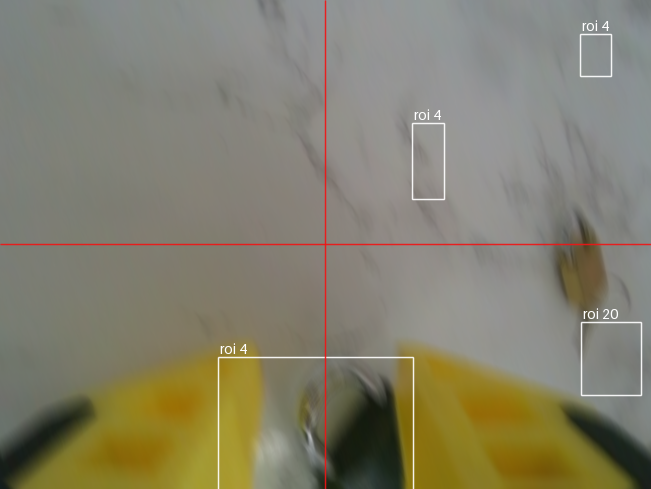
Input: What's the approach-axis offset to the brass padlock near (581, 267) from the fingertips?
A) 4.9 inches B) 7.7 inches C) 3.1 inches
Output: C
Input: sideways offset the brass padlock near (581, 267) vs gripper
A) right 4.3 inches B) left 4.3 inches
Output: A
